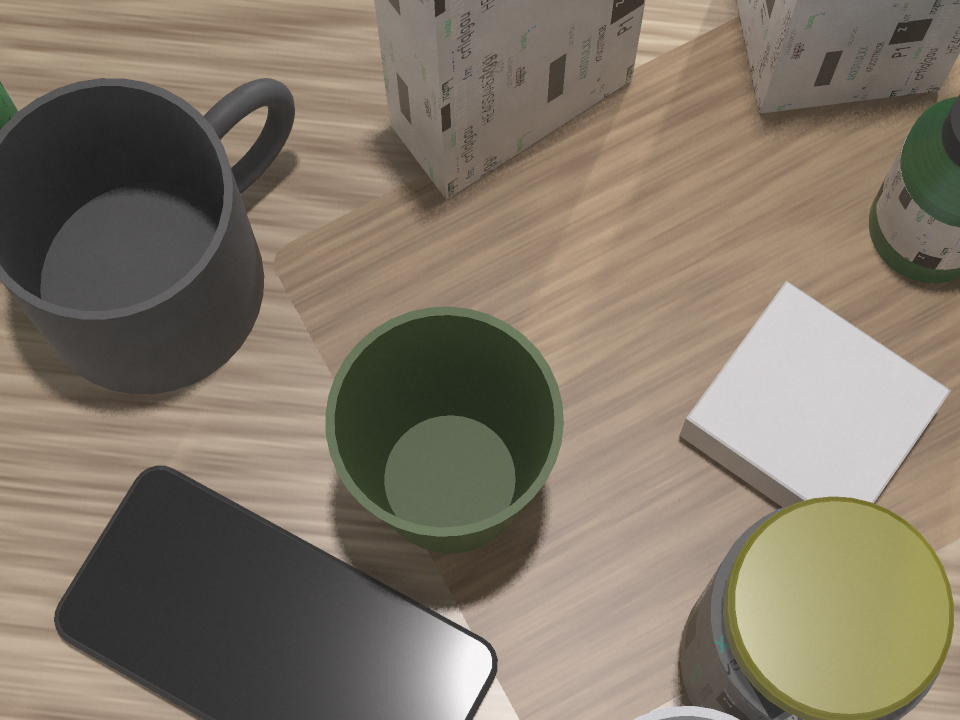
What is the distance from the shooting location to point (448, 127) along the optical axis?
2.093 feet

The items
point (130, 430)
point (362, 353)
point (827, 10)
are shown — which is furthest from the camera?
point (130, 430)

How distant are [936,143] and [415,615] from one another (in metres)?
0.246

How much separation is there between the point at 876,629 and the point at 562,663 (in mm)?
148

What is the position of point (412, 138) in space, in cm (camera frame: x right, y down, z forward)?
(-2.6, -8.5, 68.7)

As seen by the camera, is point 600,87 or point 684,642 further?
point 600,87

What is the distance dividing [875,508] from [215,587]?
0.242 meters

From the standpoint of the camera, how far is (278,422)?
26.48 inches

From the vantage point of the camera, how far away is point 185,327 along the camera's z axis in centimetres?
62.4

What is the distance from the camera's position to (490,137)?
67.1 cm

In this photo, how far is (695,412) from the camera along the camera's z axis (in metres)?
0.646

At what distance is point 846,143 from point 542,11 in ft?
0.533

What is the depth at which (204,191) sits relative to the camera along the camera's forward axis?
2.272 ft

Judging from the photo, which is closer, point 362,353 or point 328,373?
point 362,353

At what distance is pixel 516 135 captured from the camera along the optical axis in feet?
2.251

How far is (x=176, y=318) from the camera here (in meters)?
0.613

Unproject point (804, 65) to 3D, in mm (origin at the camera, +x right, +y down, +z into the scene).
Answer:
(121, -110, 672)

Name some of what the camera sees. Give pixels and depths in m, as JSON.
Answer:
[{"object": "jar", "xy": [820, 617], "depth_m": 0.530}, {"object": "mug", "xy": [136, 227], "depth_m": 0.692}]
